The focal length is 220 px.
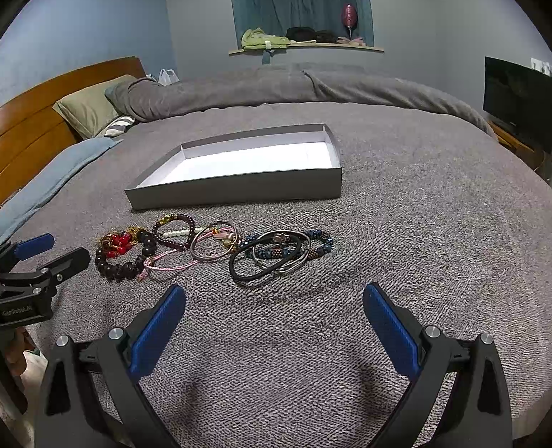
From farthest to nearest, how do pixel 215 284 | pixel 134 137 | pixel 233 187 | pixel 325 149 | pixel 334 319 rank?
pixel 134 137 > pixel 325 149 > pixel 233 187 > pixel 215 284 > pixel 334 319

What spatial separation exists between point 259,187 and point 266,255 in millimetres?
86

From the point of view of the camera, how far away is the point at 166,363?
126 millimetres

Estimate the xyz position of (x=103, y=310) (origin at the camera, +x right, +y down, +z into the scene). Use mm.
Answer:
(-165, 83, 152)

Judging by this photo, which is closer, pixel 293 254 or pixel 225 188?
pixel 293 254

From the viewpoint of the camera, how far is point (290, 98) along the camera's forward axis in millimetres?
726

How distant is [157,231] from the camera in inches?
9.21

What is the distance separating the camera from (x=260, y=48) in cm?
170.8

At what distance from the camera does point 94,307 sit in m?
0.153

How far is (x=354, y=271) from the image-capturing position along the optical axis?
16.0cm

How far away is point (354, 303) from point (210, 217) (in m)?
0.172

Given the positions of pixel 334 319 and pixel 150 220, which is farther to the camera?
pixel 150 220

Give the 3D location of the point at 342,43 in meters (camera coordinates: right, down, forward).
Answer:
(0.755, -2.020, 1.765)

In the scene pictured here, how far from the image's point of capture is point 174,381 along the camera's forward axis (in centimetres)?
11.6

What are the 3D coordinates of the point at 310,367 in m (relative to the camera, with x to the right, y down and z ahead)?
(0.023, 0.094, 0.123)

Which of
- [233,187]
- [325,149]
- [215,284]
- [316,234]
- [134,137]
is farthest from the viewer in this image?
[134,137]

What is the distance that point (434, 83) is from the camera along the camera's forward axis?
159.1 centimetres

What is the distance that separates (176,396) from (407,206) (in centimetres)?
27.1

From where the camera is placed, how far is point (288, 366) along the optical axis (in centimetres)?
12.6

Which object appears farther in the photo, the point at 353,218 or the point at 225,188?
the point at 225,188

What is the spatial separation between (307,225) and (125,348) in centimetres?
17.7

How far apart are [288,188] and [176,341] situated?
0.181 m

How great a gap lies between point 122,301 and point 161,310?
0.123 meters
